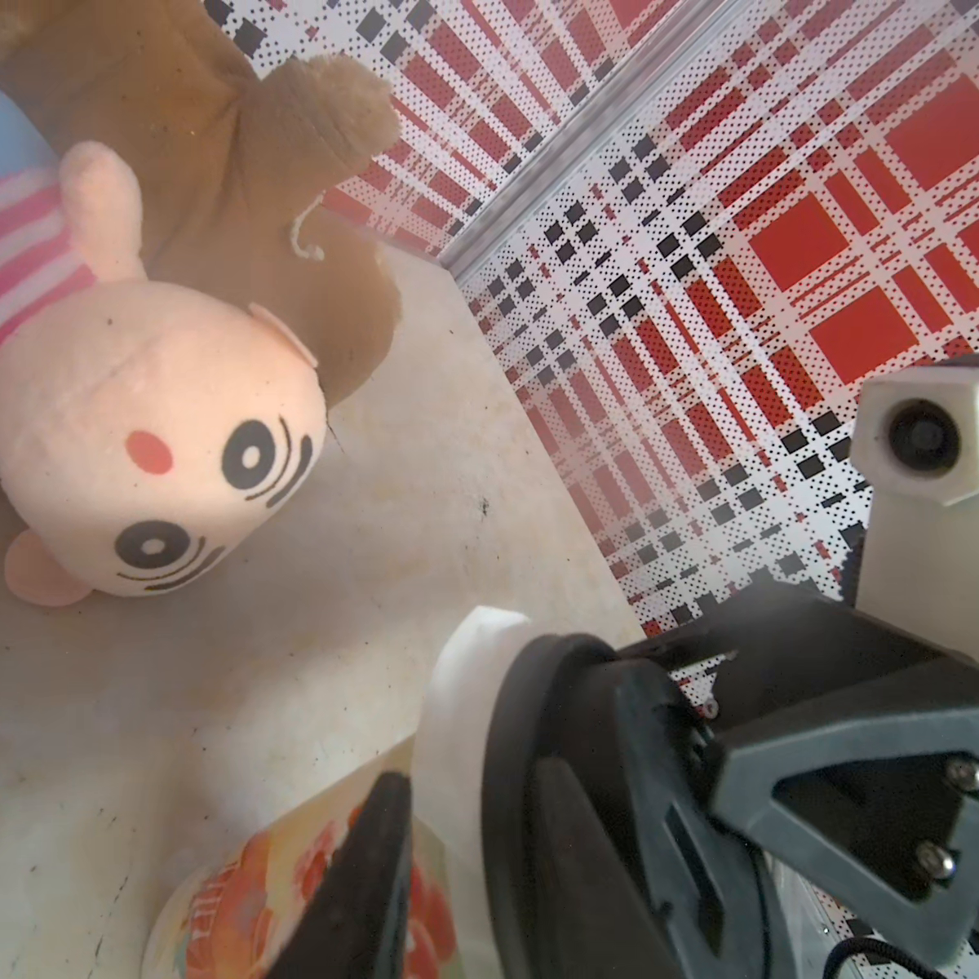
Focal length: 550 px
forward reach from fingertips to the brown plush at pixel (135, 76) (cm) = 18.8
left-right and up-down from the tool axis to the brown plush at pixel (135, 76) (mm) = left: 126; up: 123
